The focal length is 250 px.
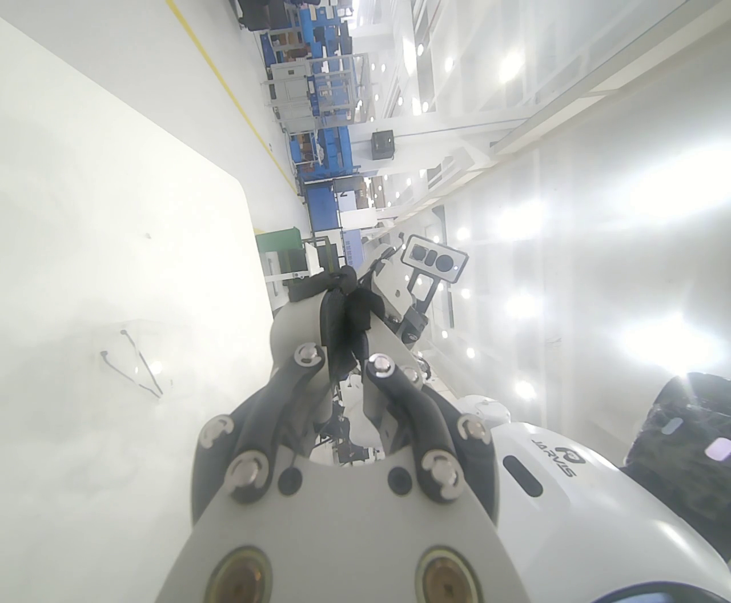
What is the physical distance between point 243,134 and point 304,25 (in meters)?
2.73

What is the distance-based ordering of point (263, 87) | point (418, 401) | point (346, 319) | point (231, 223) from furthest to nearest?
point (263, 87), point (231, 223), point (346, 319), point (418, 401)

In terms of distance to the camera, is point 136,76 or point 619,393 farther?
point 619,393

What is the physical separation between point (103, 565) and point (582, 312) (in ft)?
15.30

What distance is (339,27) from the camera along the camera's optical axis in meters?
4.18

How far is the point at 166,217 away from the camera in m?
0.40

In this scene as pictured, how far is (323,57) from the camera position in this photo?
4.20m

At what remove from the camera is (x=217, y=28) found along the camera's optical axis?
2.59m

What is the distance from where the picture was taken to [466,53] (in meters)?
4.15

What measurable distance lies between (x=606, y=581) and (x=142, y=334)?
596 mm

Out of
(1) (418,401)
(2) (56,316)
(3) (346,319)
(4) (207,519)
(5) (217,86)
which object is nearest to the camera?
(4) (207,519)

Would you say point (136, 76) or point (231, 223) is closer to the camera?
point (231, 223)

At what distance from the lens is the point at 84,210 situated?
274 millimetres

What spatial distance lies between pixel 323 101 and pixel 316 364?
5536 mm

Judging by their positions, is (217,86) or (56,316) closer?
(56,316)

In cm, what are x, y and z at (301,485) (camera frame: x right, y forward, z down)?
(-1.2, 6.2, 4.5)

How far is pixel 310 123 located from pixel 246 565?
5548mm

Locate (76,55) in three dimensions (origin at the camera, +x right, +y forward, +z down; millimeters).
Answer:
(-1152, 1066, -1022)

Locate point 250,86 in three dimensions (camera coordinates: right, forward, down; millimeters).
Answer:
(-1351, 3425, -2858)

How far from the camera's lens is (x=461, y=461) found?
0.228ft

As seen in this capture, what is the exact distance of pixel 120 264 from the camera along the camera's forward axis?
0.31 metres

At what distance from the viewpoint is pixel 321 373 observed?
94mm

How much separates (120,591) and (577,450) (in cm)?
59.0
